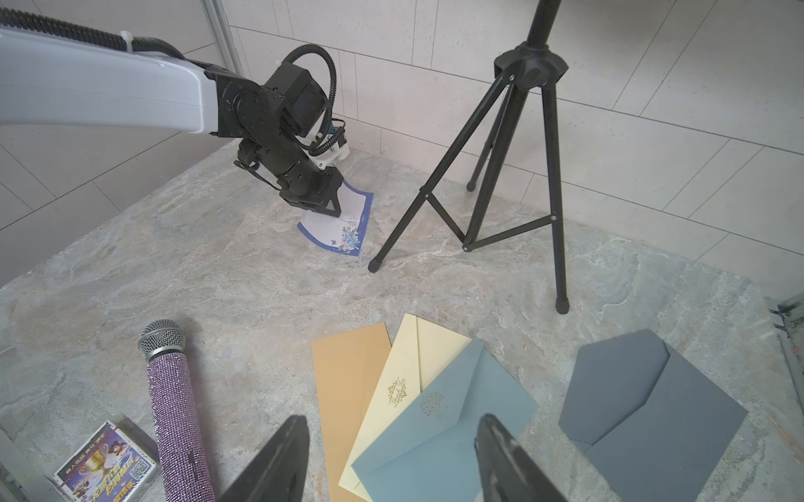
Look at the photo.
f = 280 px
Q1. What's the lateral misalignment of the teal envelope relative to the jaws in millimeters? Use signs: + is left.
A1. -73

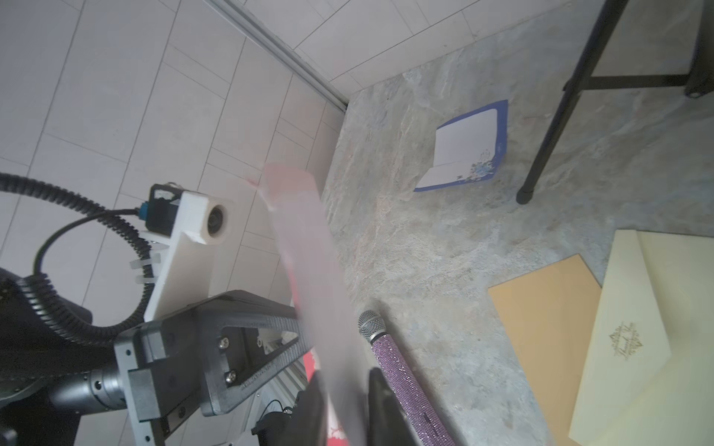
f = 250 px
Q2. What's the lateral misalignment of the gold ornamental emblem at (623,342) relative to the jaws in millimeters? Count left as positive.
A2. -294

